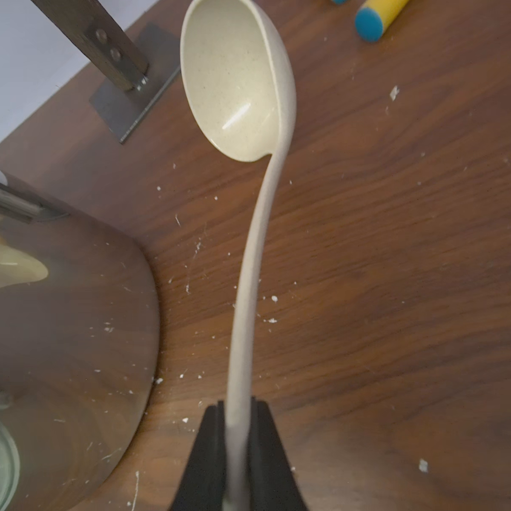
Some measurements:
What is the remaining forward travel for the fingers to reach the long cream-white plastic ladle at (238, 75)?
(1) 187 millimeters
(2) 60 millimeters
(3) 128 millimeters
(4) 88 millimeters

3

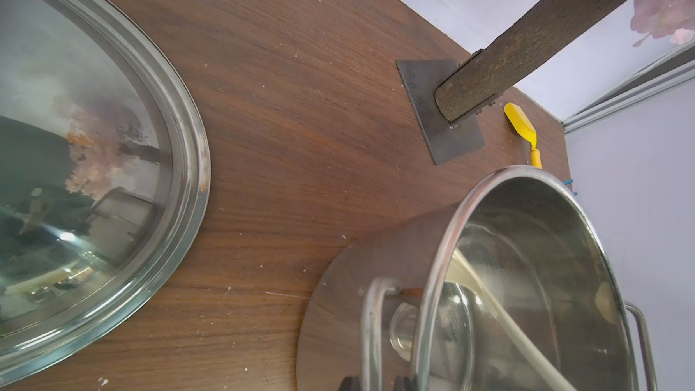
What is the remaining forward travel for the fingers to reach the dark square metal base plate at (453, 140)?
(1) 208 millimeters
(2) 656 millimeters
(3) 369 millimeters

3

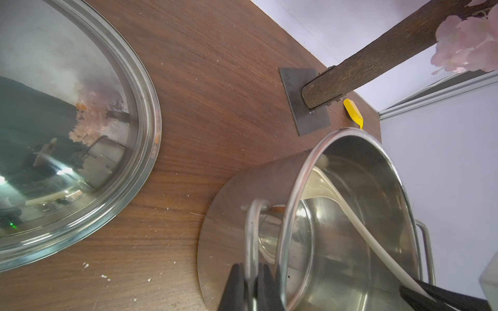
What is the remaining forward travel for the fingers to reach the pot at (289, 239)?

16 millimeters.

